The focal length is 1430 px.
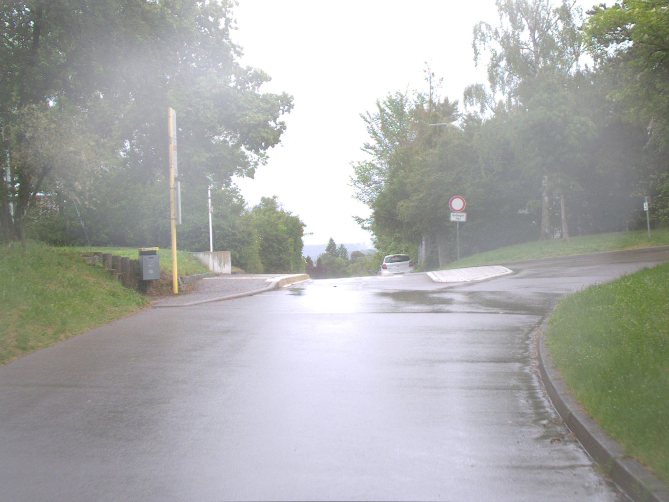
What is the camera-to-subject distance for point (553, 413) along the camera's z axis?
35.0 feet

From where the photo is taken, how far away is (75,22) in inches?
980

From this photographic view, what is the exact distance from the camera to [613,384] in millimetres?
10717

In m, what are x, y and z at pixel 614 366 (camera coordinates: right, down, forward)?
(2.30, 0.94, 11.79)

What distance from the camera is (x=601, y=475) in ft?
28.0

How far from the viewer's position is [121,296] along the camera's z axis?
2142cm

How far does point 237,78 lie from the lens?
4558 centimetres

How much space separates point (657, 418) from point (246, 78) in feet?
126

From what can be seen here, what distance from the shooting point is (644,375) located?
10760mm

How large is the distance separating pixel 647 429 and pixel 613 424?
0.38 metres

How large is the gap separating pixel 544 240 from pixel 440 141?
16.0 meters

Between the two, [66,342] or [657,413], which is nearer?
[657,413]

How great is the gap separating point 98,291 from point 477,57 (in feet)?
110

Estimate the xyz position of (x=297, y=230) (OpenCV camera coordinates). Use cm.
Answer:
(-173, -96, 6727)

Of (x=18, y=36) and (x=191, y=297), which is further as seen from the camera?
(x=18, y=36)

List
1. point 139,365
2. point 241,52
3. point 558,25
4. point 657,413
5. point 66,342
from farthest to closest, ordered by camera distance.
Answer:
point 558,25, point 241,52, point 66,342, point 139,365, point 657,413

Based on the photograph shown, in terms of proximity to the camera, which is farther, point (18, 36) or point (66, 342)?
point (18, 36)

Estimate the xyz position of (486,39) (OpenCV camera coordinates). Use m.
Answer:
(5.58, -7.67, 52.43)

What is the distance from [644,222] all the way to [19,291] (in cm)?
4135

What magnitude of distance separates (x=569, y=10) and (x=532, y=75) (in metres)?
2.71

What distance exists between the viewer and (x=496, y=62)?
170ft

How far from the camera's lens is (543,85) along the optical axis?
51.9 m

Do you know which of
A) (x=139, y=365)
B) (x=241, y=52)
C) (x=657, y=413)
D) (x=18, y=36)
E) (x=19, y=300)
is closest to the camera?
(x=657, y=413)
